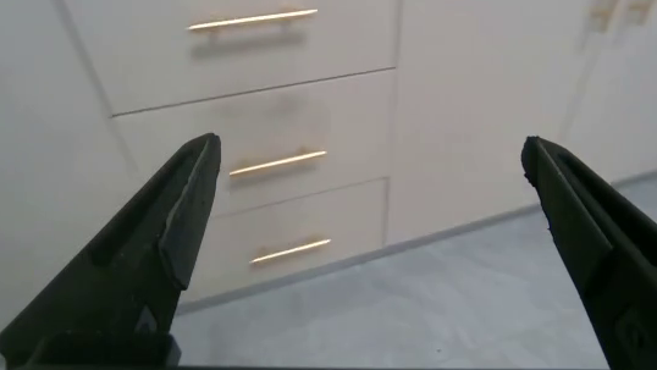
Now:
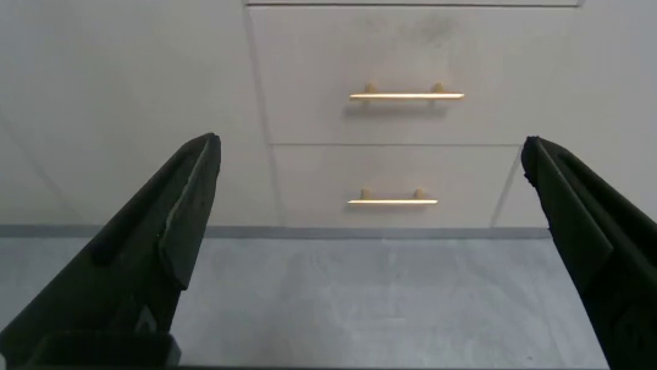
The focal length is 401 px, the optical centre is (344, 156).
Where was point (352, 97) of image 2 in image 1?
[231, 174]
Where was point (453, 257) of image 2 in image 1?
[357, 282]
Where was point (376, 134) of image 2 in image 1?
[262, 198]
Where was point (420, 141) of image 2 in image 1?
[302, 193]
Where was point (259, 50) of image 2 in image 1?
[134, 153]
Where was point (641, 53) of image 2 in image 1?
[450, 92]
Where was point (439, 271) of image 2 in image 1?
[347, 299]
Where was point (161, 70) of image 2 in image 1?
[34, 190]
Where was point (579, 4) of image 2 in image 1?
[394, 67]
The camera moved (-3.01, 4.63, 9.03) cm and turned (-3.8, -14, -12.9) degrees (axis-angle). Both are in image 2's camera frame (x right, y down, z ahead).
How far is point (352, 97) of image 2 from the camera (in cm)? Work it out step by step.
Same point in image 1: (231, 174)
Lens distortion: small
With the camera's turn undone = (231, 174) rotated by (3.8, 14, 12.9) degrees = (333, 133)
Parallax in y = 133 - 97 = 36 px
Pixels from centre = 133 - 156 = -23 px
Depth = (focal length * move down - pixels from centre * move ahead) / parallax = (401 * 4.63 - (-23) * 9.03) / 36 = (1856.63 - (-207.69)) / 36 = 2064.32 / 36 = 57.3 cm
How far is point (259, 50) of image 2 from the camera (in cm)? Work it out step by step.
Same point in image 1: (134, 153)
Lens distortion: small
With the camera's turn undone = (134, 153) rotated by (3.8, 14, 12.9) degrees = (253, 95)
Parallax in y = 95 - 50 = 45 px
Pixels from centre = 95 - 156 = -61 px
Depth = (focal length * move down - pixels from centre * move ahead) / parallax = (401 * 4.63 - (-61) * 9.03) / 45 = (1856.63 - (-550.83)) / 45 = 2407.46 / 45 = 53.5 cm
